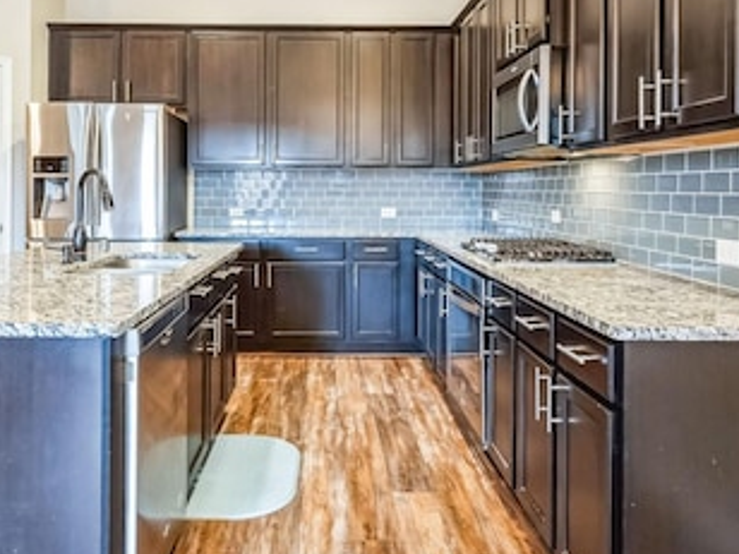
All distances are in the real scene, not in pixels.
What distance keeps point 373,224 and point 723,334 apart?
4050 mm

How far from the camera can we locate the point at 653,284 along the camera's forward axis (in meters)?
2.49

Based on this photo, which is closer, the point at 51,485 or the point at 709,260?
the point at 51,485

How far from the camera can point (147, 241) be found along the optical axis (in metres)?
4.66

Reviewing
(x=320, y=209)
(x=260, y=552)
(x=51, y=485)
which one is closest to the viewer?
(x=51, y=485)

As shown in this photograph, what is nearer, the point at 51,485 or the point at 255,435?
the point at 51,485

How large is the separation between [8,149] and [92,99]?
0.71 metres

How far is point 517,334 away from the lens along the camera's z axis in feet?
8.51

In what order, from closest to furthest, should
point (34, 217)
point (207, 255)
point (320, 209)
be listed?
point (207, 255) → point (34, 217) → point (320, 209)

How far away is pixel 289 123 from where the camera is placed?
17.1 ft

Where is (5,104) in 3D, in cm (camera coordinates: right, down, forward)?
(-245, -117, 464)

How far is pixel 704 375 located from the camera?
176 centimetres

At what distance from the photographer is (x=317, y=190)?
557cm

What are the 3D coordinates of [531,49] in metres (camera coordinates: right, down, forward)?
(0.71, -1.01, 3.10)

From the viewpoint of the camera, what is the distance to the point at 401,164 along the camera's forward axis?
17.5ft

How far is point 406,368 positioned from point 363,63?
2.24 meters

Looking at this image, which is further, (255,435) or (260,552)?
(255,435)

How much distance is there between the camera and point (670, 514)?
1.79m

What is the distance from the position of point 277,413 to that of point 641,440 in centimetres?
246

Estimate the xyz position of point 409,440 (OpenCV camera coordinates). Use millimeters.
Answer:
(185, 776, 3567)

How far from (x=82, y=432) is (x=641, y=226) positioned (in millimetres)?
2324

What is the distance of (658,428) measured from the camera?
1.76 metres

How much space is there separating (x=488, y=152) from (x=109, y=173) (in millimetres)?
2430
